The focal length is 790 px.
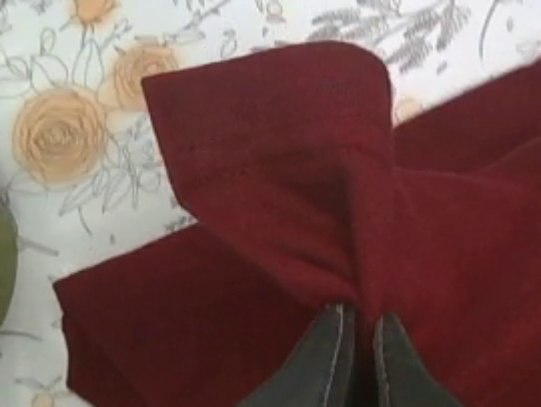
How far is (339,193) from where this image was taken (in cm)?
15.1

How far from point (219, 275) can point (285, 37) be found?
0.094 metres

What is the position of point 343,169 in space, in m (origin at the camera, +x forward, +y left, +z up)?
(0.151, -0.014, 0.006)

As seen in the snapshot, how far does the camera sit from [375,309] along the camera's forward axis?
141 mm

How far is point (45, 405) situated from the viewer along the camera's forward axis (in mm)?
301

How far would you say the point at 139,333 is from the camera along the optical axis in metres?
0.295

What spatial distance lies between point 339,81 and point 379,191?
0.024m

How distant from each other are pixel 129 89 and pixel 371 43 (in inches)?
3.78

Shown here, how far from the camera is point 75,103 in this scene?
0.320 m

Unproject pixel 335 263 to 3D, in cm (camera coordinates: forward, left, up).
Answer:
(14.9, -1.3, -1.1)

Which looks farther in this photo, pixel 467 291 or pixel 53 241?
pixel 53 241

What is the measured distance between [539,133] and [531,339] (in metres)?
0.081

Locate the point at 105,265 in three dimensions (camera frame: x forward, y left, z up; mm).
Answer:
(305, 61, -24)

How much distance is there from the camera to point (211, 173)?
15.9 cm

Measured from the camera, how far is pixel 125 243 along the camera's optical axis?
0.305 metres

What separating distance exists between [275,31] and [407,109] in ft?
0.198

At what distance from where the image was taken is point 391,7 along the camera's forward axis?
29.8cm

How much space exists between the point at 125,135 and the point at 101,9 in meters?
0.054

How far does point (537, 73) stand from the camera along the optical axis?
0.281 m
